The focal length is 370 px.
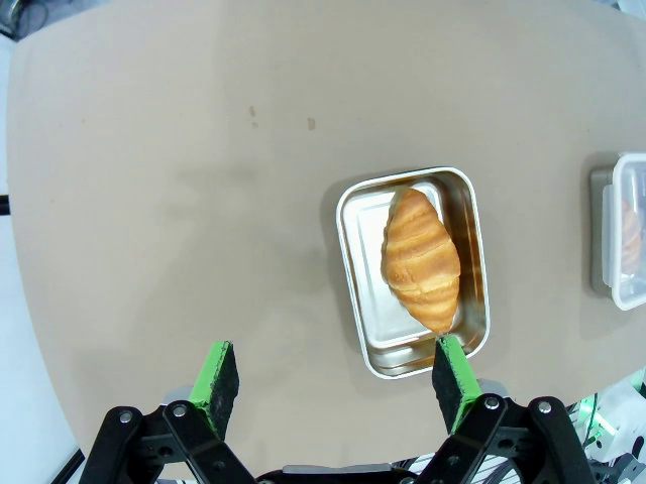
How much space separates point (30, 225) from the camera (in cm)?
33.0

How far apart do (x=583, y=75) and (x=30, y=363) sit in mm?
1385

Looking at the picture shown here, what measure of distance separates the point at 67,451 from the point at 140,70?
51.20 inches

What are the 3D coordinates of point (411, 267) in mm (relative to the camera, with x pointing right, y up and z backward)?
(79, -18, -322)

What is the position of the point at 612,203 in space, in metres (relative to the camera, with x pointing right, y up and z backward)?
(0.329, 0.050, -0.323)

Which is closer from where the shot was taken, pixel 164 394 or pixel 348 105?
pixel 348 105

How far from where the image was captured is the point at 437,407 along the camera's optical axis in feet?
1.29

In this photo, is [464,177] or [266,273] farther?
[266,273]

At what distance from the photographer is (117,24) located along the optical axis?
30.8 centimetres

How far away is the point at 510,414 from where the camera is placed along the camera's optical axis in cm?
9.0

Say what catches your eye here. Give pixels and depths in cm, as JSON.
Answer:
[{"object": "uncovered steel tin", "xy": [354, 264], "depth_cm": 35.9}]

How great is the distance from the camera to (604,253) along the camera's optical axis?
351 mm

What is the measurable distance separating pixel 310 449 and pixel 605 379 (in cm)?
45.0

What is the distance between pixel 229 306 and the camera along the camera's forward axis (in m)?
0.36

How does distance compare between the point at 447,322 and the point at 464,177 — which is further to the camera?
the point at 447,322

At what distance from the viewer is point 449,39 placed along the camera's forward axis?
33.6 centimetres

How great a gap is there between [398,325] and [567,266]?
23.0cm

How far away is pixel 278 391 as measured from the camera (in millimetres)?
376
